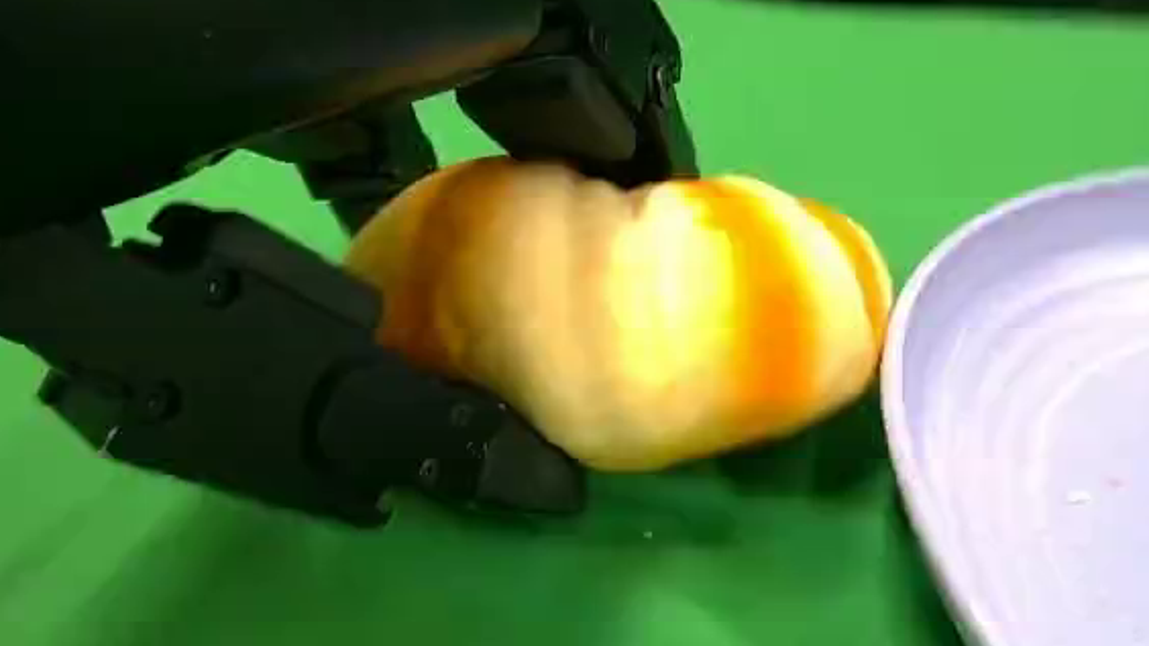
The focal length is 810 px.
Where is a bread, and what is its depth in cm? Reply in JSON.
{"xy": [638, 308], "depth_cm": 11.9}
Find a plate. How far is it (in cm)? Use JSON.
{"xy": [1066, 469], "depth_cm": 13.6}
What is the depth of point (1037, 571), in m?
0.120
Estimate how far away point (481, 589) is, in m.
0.126
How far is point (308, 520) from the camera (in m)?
0.141
